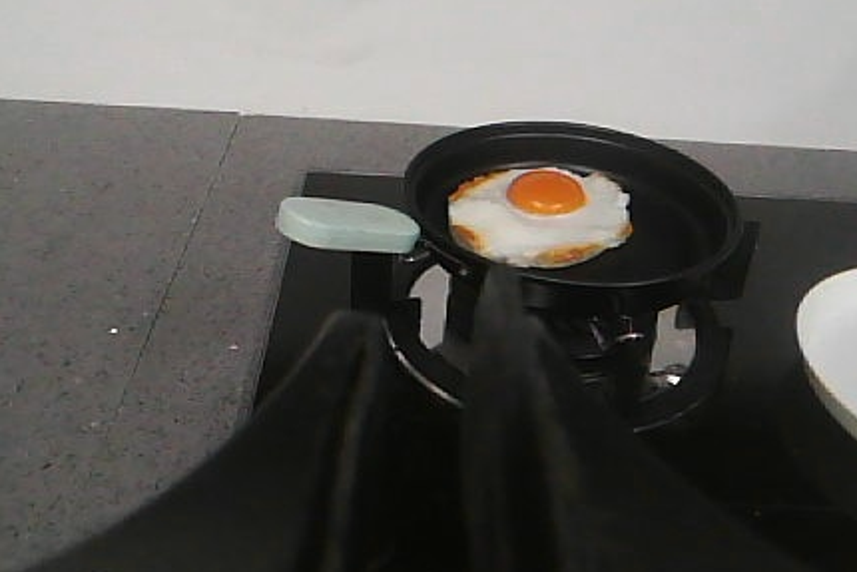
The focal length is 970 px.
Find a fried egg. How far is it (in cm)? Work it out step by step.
Pixel: (515, 216)
Edges: (449, 217), (628, 217)
Span in pixels = 628 - 449 = 179 px
True span ≈ 9.2 cm
Depth = focal length · true span / span in pixels = 970 · 9.2 / 179 = 49.9 cm
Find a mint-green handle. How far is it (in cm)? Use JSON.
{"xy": [315, 222], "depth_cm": 38.5}
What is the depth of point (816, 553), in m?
0.40
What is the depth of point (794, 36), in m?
0.76
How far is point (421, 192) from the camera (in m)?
0.49
